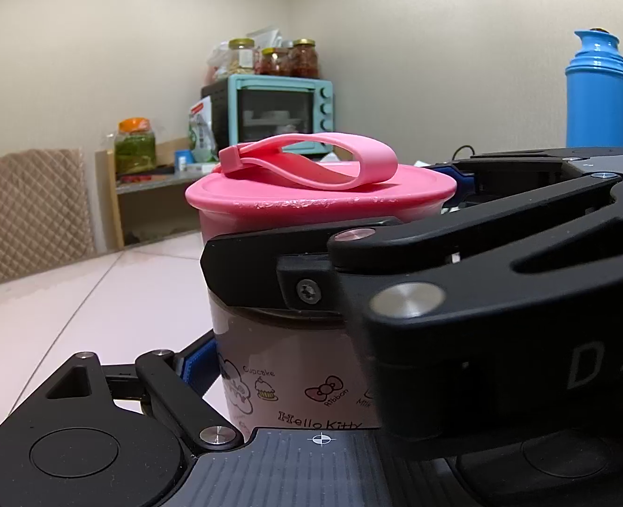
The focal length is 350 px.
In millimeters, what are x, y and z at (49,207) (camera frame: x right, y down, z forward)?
(-782, -133, 829)

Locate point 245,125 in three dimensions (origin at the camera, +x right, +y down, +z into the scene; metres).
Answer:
(-0.218, -0.416, 1.085)

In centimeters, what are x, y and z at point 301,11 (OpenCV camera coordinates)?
(-5.2, -103.2, 124.4)

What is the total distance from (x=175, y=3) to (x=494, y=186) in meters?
1.393

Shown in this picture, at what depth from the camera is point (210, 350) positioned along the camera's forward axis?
0.108 meters

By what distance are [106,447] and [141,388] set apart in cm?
3.3

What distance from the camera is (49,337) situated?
0.822 feet

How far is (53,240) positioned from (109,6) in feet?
2.711

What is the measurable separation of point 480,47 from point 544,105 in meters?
0.251

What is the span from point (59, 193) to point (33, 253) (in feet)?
0.639

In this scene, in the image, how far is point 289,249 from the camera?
0.231 feet

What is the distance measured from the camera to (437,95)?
0.939 meters

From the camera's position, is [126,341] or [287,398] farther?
[126,341]

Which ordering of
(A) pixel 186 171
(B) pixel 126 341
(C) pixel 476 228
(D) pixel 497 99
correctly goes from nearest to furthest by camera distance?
(C) pixel 476 228, (B) pixel 126 341, (D) pixel 497 99, (A) pixel 186 171

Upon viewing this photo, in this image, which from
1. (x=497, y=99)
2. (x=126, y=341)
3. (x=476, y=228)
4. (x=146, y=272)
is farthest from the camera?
(x=497, y=99)

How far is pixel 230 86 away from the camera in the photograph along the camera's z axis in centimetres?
98.9

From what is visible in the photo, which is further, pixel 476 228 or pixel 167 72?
pixel 167 72

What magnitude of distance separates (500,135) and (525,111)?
4.10 inches

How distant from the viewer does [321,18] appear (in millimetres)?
1179

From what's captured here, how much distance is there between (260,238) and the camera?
0.237 ft

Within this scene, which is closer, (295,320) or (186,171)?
(295,320)

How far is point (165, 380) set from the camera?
8.0 centimetres

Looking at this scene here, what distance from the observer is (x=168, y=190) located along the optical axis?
1149 millimetres
